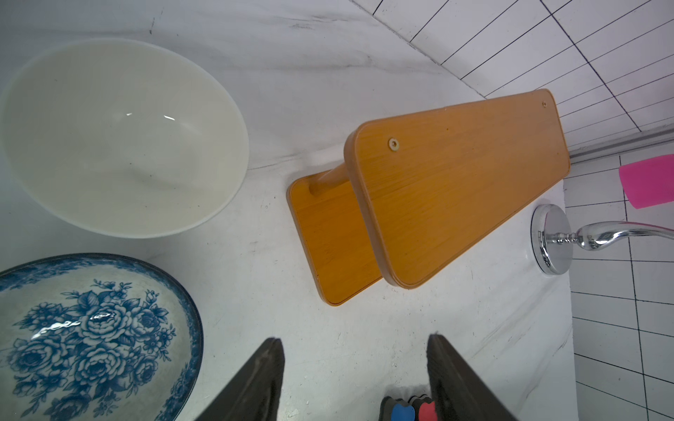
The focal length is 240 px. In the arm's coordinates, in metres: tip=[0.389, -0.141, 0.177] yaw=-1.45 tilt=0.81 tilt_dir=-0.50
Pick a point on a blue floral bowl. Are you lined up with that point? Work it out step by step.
Blue floral bowl: pixel (90, 339)
Where the gripper would land if it went straight down: (262, 291)
Gap right in the image: about -0.114 m
Gap up in the image: about -0.019 m
Image right, in the arm's axes = (cos(yaw), sin(yaw)) = (cos(-1.45), sin(-1.45)) = (0.121, -0.993)
Image up, in the arm's axes = (-sin(yaw), cos(yaw)) = (0.993, 0.121)
Move = gap right * image right + gap up * image up = -0.114 * (0.121, -0.993) + (-0.019) * (0.993, 0.121) = (-0.033, 0.111) m
Target = tip + move = (0.389, -0.141) + (-0.033, 0.111) = (0.356, -0.030) m
Distance to move = sqrt((-0.033)^2 + 0.111^2) = 0.116 m
Lined up (within 0.02 m)? 0.116 >= 0.02, so no
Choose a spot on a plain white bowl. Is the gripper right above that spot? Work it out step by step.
Plain white bowl: pixel (120, 138)
Where the gripper would land if it went straight down: (262, 291)
Gap right in the image: about -0.117 m
Gap up in the image: about 0.119 m
Image right, in the arm's axes = (cos(yaw), sin(yaw)) = (cos(-1.45), sin(-1.45)) = (0.121, -0.993)
Image up, in the arm's axes = (-sin(yaw), cos(yaw)) = (0.993, 0.121)
Move = gap right * image right + gap up * image up = -0.117 * (0.121, -0.993) + 0.119 * (0.993, 0.121) = (0.104, 0.131) m
Target = tip + move = (0.389, -0.141) + (0.104, 0.131) = (0.493, -0.010) m
Distance to move = sqrt(0.104^2 + 0.131^2) = 0.167 m
Lined up (within 0.02 m)? 0.167 >= 0.02, so no
